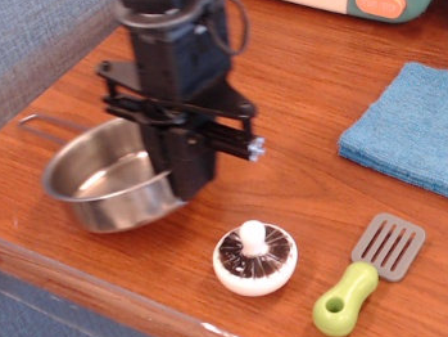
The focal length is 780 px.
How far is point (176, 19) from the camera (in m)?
0.36
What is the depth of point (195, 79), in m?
0.40
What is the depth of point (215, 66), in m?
0.41
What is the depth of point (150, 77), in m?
0.39
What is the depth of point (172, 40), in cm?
37.2
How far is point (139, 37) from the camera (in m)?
0.38
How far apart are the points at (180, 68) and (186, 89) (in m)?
0.01
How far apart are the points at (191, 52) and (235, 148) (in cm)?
5.2
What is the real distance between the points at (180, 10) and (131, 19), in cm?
2.3
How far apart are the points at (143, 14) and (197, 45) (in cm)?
3.3
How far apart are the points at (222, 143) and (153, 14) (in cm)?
7.3
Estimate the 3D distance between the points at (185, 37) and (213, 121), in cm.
4.9
